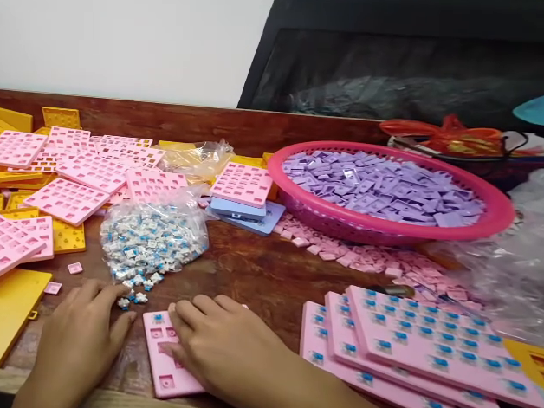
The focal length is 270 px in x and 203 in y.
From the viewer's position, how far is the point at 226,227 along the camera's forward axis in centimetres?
54.9

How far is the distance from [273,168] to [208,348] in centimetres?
40.3

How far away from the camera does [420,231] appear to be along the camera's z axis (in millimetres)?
550

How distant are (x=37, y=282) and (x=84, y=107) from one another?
0.579m

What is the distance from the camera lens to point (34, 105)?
0.535 m

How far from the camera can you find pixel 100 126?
634mm

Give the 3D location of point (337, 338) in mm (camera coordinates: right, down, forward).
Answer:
(63, 199, 393)

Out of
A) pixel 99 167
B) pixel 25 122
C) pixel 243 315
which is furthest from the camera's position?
pixel 25 122

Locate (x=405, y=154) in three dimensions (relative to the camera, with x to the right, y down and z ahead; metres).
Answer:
(0.256, -0.144, 0.762)

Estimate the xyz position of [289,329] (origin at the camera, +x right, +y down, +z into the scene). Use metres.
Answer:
(0.016, 0.215, 0.423)

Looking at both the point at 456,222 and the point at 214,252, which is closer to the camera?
the point at 214,252

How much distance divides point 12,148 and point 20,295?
0.402 m

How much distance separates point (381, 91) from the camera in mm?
903

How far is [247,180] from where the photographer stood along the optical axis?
593 millimetres

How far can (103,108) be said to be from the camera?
0.592m

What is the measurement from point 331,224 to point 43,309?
1.560 feet

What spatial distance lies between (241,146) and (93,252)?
571 mm

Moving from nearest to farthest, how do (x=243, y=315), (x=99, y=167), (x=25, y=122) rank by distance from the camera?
1. (x=243, y=315)
2. (x=99, y=167)
3. (x=25, y=122)

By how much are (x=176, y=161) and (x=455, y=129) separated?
642mm

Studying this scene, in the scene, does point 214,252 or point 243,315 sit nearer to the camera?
point 243,315

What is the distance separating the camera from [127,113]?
61.9 centimetres

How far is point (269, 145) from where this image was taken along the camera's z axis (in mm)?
833

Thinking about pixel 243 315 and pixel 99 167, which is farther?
pixel 99 167
